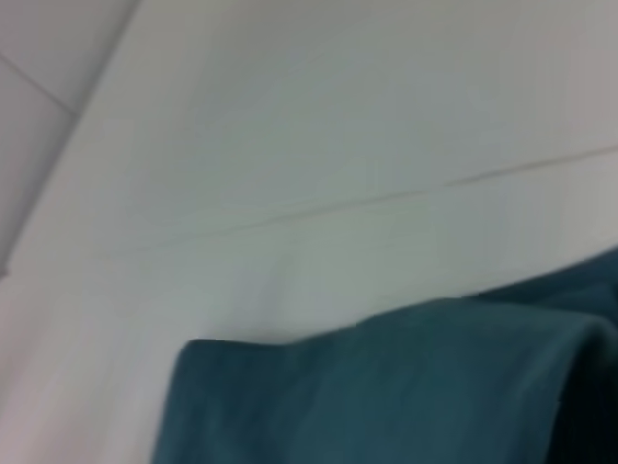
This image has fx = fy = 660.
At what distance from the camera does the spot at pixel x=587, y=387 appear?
0.250 m.
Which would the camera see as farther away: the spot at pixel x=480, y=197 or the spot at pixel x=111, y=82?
The spot at pixel x=111, y=82.
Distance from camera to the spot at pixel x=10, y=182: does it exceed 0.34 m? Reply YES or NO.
YES.
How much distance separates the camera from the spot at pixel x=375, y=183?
0.413 m.
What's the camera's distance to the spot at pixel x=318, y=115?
0.495 m.
